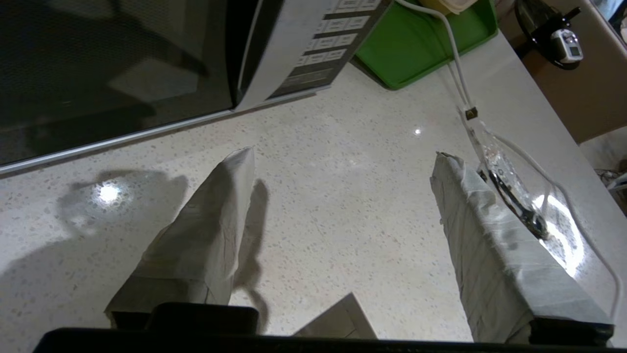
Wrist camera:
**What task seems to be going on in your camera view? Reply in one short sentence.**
No clear task is under way; the gripper is just held over a bare patch of countertop.

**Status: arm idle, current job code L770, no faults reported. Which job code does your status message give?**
L770

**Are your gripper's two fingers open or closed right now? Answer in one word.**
Open

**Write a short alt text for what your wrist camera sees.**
Two tape-wrapped gripper fingers above a speckled white countertop, beside a microwave and a green tray.

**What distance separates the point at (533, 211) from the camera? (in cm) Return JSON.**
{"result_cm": 48.4}

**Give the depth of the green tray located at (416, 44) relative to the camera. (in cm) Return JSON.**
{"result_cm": 50.8}

